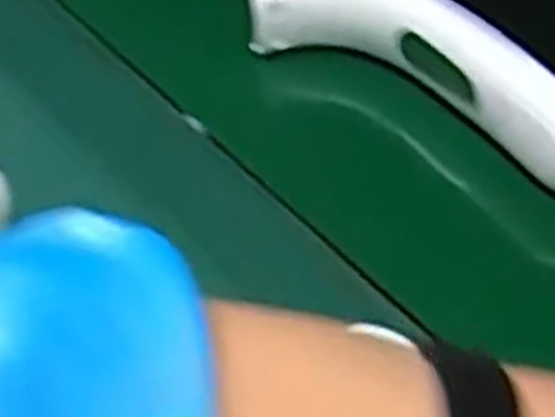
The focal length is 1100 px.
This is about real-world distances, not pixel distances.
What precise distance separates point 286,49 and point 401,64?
0.219 ft

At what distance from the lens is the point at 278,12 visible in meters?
0.561

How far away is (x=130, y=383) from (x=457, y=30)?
1.151 feet

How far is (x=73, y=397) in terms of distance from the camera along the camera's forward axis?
198 mm

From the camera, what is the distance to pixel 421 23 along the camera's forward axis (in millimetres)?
531

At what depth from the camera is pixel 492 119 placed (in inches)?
19.94

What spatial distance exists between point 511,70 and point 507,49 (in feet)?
0.033

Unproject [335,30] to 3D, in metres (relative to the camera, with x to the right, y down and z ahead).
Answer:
(0.030, -0.090, 0.559)

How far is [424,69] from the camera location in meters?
0.546

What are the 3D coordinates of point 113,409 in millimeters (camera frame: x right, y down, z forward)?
(-28, 35, 200)

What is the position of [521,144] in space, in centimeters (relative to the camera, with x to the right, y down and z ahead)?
(11.2, -2.9, 49.8)

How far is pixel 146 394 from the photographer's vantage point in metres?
0.206

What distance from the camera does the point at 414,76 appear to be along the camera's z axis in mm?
552

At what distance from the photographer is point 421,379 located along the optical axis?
243 millimetres

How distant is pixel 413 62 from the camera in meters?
0.548
